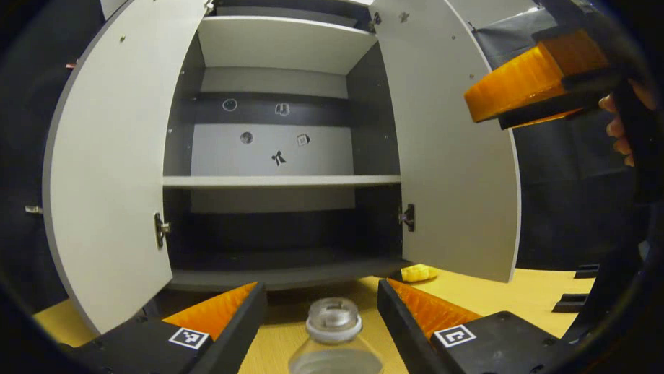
> what depth is the spot at pixel <324, 233> at
Roughly is fine.
688 mm
> Can you tell how far the spot at pixel <247, 109> is from the camera? Roughly is fine.
637 mm
> Looking at this photo, what's the depth of the spot at pixel <260, 105>? Roughly is fine.
650 mm
> Does the spot at pixel <255, 53> fall at a range of less than 240 mm from the camera? Write 1 for yes and 0 for no.
0
> camera distance: the spot at pixel <456, 323> less than the spot at pixel <347, 136>? Write 1 for yes and 0 for no.
1
> Camera-to-spot at pixel <120, 175> range? Roughly is fine.
183 mm
